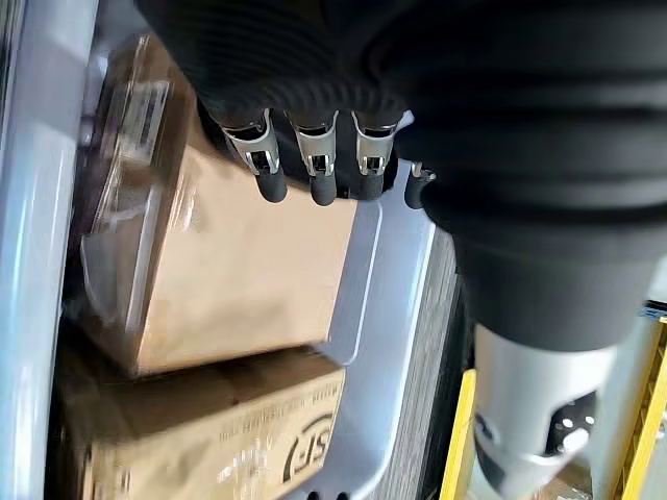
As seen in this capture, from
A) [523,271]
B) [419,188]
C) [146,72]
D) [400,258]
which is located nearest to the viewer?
[523,271]

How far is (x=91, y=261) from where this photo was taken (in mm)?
296

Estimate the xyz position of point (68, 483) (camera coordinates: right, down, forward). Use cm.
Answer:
(-22.7, 18.0, 27.0)

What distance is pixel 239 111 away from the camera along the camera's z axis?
102mm

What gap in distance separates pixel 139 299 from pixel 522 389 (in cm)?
32.4

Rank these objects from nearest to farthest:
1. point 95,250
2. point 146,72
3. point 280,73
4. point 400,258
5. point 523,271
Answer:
point 523,271 < point 280,73 < point 95,250 < point 146,72 < point 400,258

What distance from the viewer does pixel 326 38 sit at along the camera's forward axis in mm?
63

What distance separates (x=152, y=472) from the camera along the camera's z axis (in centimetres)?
28.6

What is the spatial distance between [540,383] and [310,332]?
17.18 inches

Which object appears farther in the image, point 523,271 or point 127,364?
point 127,364

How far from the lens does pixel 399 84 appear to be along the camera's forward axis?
2.51 inches

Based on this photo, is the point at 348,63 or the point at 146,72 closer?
the point at 348,63

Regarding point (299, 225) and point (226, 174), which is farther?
point (299, 225)

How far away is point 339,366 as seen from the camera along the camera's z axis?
49.2 cm

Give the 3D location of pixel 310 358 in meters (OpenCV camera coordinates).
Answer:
(-0.046, 0.134, 0.484)

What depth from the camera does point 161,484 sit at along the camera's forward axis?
0.294 m

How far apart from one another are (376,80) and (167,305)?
0.990 ft

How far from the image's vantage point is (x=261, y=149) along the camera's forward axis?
137 mm

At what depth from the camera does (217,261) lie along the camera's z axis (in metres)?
0.336

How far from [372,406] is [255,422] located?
245 millimetres

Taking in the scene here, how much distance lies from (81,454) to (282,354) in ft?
0.806

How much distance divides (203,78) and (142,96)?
323mm

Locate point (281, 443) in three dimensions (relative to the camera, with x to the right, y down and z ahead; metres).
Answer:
(-0.075, 0.223, 0.417)
